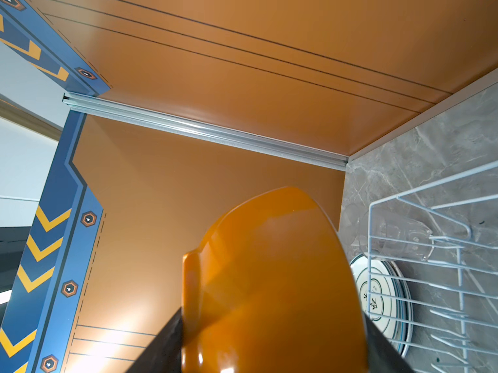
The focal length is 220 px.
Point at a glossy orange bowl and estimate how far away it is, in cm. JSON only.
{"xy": [274, 322], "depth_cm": 7.5}
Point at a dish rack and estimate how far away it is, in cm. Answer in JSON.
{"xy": [402, 241], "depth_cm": 42.0}
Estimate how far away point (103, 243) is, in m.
0.69
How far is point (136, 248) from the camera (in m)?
0.70
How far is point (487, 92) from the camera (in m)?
0.32
